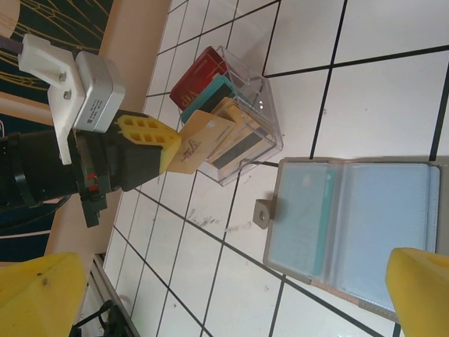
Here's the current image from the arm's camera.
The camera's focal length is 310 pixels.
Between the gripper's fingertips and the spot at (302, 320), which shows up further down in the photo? In the photo, the spot at (302, 320) appears further down.
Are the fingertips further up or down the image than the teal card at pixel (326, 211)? The fingertips are further down in the image.
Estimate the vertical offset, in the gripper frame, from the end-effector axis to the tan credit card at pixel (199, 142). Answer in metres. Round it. You'd move 0.06 metres down.
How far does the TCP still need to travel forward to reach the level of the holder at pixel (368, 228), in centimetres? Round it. 10 centimetres in the pointing direction.
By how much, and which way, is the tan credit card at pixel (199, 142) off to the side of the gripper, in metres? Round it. Around 0.03 metres to the left.
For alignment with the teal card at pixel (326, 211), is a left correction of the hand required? nope
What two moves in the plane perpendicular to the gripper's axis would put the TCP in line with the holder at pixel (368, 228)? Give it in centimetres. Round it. The alignment correction needed for the holder at pixel (368, 228) in the tool frame is 10 centimetres to the right and 7 centimetres down.
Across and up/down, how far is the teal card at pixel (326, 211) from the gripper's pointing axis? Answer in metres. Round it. Move 0.08 metres to the right and 0.08 metres down.
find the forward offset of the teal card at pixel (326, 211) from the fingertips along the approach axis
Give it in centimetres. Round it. About 13 centimetres.
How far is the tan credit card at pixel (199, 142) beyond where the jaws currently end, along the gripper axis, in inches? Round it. The tan credit card at pixel (199, 142): 9 inches.
